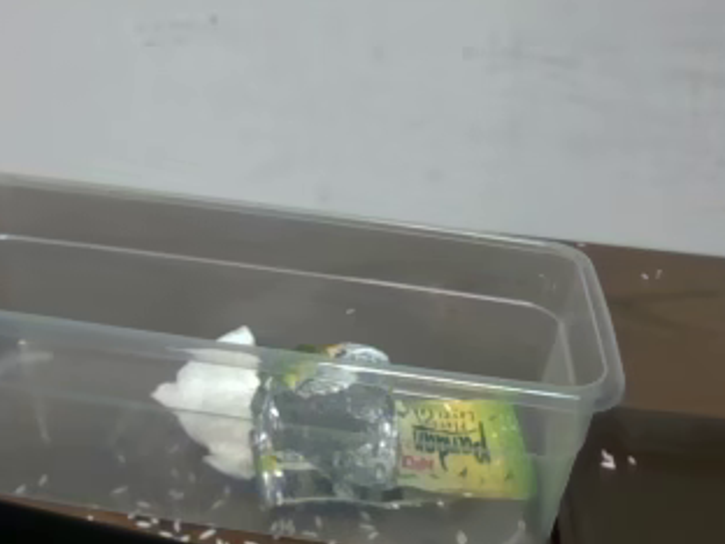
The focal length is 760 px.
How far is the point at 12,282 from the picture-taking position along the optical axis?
413mm

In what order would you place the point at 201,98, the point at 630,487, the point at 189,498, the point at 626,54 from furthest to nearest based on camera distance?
the point at 201,98, the point at 626,54, the point at 630,487, the point at 189,498

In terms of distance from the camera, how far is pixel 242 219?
388 millimetres

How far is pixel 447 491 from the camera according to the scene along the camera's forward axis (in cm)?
29.0

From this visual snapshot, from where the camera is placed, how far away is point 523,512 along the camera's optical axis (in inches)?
11.44

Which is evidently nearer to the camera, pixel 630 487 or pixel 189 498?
pixel 189 498

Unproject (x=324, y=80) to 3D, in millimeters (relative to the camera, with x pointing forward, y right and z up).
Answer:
(583, -28, 144)

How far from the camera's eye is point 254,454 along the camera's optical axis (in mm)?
295

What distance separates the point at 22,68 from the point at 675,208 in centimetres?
52.4

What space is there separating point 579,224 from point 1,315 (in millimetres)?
461

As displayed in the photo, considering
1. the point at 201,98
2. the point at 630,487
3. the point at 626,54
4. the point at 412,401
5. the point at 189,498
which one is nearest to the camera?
the point at 412,401

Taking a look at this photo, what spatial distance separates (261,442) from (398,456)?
2.11 inches

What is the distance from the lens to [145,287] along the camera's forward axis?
408 mm

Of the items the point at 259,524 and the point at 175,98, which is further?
the point at 175,98

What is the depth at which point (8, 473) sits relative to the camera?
31.9 centimetres

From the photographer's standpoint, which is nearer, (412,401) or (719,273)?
(412,401)

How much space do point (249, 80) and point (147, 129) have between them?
94mm

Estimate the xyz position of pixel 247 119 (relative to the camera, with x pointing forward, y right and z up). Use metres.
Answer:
(0.600, -0.089, 0.118)

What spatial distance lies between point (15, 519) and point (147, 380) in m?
0.07

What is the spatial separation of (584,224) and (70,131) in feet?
1.38

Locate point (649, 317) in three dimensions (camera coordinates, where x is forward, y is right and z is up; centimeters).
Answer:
(51.4, 19.9, -3.2)

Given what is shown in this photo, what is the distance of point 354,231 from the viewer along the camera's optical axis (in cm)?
38.0

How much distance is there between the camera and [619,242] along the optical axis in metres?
0.62
